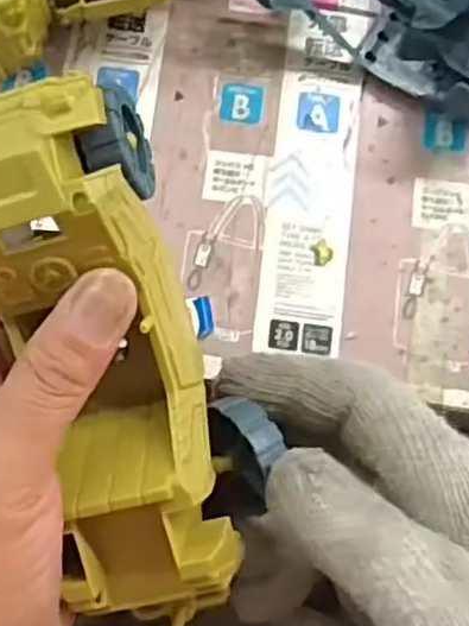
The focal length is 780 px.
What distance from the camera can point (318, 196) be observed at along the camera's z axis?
0.355 meters

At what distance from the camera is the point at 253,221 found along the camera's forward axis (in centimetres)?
35.1

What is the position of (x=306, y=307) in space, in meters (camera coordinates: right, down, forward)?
(0.032, -0.003, 0.348)

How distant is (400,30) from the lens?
364 millimetres

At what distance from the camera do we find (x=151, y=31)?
36.3 cm

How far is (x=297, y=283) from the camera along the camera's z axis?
1.143 feet

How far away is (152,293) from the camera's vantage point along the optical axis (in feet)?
0.780

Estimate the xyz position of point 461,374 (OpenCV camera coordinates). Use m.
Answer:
(0.097, 0.026, 0.346)

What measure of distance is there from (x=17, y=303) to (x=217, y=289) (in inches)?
5.01

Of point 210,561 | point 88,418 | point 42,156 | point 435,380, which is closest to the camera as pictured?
point 42,156

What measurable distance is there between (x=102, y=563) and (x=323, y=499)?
0.234ft

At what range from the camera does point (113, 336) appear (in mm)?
224

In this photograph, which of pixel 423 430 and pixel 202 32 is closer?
pixel 423 430

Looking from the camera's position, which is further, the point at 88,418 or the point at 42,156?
the point at 88,418

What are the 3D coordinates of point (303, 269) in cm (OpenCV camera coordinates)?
(3.1, -2.0, 35.0)

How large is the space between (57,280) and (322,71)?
19.7 centimetres

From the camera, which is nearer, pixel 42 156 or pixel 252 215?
pixel 42 156

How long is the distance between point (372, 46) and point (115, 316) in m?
0.212

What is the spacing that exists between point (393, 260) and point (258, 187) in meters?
0.069

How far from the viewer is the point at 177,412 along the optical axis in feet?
0.781

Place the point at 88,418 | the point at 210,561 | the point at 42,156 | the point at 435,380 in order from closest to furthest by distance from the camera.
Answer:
the point at 42,156 → the point at 210,561 → the point at 88,418 → the point at 435,380

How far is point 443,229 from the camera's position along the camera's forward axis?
1.173 ft

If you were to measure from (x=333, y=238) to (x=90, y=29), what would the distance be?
0.152 meters
